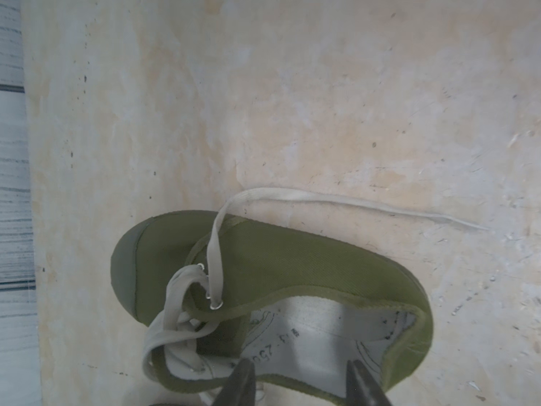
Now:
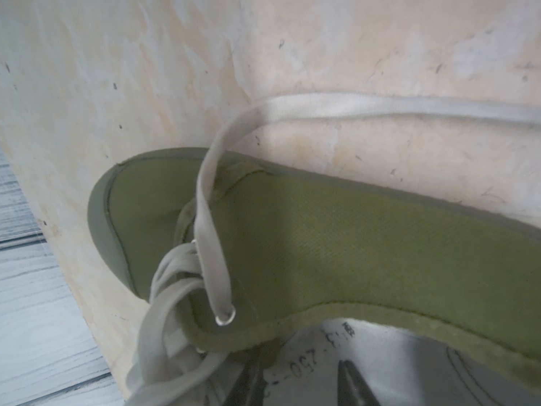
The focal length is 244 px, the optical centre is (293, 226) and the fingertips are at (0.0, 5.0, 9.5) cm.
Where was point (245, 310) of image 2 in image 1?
[230, 300]
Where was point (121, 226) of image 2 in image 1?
[141, 259]
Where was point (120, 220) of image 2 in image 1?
[142, 254]
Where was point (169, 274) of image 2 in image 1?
[183, 274]
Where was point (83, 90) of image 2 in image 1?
[129, 173]
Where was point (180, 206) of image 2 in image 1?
[194, 241]
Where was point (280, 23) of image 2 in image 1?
[264, 154]
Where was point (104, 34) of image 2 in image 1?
[157, 145]
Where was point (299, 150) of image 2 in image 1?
[270, 217]
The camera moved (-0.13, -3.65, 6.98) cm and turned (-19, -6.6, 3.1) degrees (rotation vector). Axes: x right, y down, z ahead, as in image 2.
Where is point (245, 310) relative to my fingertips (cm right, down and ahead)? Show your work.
Match in image 1: (230, 300)
Lens distortion: small
Without the rotation = (230, 300) rotated by (19, 6.6, -3.1) degrees = (263, 219)
Disparity in y = 219 - 310 = -91 px
Pixels from centre = 219 - 226 = -7 px
Depth = (focal length * move down - pixels from centre * move ahead) / disparity = (244 * (-3.65) - (-7) * 6.98) / (-91) = (-890.6 - (-48.86)) / (-91) = -841.74 / (-91) = 9.2 cm
Right of the camera ~ -1.8 cm
Down from the camera ~ 3.0 cm
Offset = (right, down, depth) - fingertips = (-1.8, 3.0, 9.2) - (0.0, 5.0, 9.5) = (-1.8, -2.0, -0.3) cm
Between the fingers? no
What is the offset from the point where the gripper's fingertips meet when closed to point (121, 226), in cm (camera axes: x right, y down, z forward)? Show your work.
Match in image 1: (141, 259)
Lens distortion: small
Without the rotation = (141, 259) rotated by (19, 6.6, -3.1) degrees = (177, 185)
Disparity in x = 177 - 121 = 56 px
Pixels from centre = 177 - 293 = -116 px
Depth = (focal length * move right - pixels from centre * move ahead) / disparity = (244 * (-0.13) - (-116) * 6.98) / 56 = (-31.72 - (-809.68)) / 56 = 777.96 / 56 = 13.9 cm
Right of the camera = (x - centre x) * depth / focal length = (121 - 293) * 13.9 / 244 = -9.8 cm
Down from the camera = (y - centre y) * depth / focal length = (226 - 226) * 13.9 / 244 = 0.0 cm
Offset = (right, down, depth) - fingertips = (-9.8, 0.0, 13.9) - (0.0, 5.0, 9.5) = (-9.8, -5.0, 4.4) cm
Between the fingers? no
